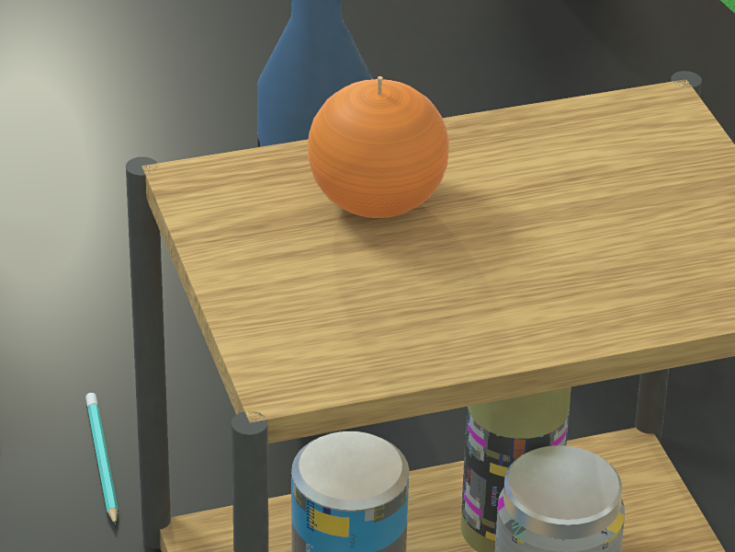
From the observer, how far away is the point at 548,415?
1523 millimetres

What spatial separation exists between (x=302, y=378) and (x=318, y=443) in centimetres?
18.3

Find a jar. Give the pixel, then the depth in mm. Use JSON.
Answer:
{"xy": [560, 503], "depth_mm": 1488}

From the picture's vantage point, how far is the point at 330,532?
145.8 centimetres

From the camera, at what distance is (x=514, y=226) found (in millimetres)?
1411

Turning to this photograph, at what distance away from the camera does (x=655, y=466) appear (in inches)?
65.28

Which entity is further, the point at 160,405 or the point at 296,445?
the point at 296,445

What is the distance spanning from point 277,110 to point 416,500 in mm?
261

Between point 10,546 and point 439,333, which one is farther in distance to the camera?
point 10,546

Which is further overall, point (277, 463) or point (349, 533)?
point (277, 463)

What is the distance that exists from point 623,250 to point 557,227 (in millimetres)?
39

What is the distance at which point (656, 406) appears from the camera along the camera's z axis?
5.478 feet

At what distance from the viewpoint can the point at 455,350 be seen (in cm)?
132.6

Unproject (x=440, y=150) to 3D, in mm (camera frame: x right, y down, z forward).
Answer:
(39, -66, 1388)

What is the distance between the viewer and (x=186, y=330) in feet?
5.856

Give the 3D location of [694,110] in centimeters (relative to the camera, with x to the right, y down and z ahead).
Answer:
(18.7, -9.5, 150.5)

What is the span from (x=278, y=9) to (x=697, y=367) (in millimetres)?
537

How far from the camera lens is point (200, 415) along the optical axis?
5.624 ft
